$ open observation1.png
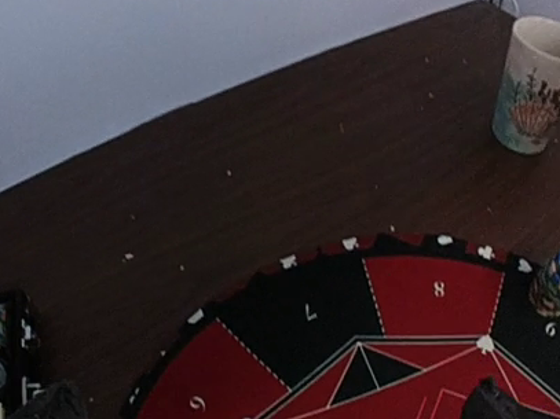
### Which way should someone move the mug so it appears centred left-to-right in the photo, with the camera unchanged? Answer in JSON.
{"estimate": "left"}

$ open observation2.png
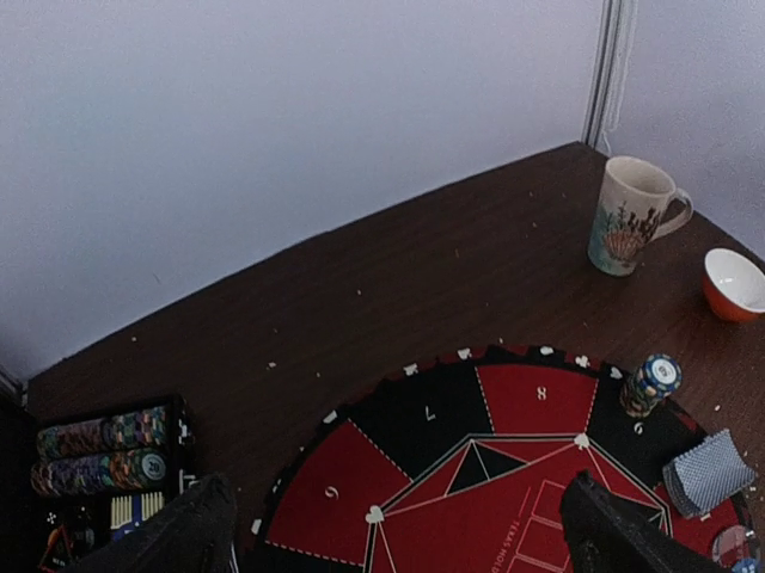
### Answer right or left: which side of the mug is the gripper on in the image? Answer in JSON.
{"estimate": "left"}

